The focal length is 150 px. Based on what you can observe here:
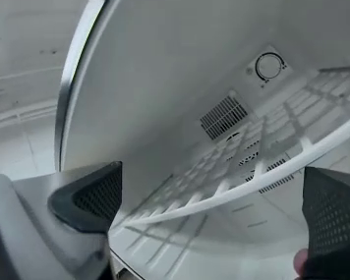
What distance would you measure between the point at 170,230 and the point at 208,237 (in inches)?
3.96

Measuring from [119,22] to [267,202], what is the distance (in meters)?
0.364

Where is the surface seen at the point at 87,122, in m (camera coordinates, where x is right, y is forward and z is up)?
(-0.076, 0.126, 0.012)

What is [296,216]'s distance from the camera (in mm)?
253

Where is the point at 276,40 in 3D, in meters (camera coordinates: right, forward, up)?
(0.146, 0.150, 0.143)

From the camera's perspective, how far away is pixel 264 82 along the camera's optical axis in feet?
0.628

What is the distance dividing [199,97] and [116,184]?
0.209 metres

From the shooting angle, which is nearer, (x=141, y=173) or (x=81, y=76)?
(x=81, y=76)

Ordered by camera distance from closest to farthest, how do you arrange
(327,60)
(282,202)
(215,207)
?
(327,60) → (282,202) → (215,207)

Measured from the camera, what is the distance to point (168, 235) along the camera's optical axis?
28.6 centimetres

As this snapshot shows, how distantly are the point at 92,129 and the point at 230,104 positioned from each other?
207 millimetres

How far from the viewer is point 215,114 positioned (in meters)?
0.264

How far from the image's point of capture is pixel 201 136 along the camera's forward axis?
0.302m

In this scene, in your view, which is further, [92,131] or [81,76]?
[92,131]

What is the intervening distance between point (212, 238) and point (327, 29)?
0.420m

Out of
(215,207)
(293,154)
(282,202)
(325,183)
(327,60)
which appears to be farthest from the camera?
(215,207)

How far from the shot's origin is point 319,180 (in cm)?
6.9

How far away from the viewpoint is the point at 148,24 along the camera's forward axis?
0.220 feet

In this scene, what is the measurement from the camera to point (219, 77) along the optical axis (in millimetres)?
224

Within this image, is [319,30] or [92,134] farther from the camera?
[92,134]

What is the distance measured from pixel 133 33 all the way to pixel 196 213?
14.26 inches

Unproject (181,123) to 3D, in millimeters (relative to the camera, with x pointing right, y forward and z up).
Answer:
(13, 315, 35)

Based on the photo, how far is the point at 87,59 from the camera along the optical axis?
0.072m
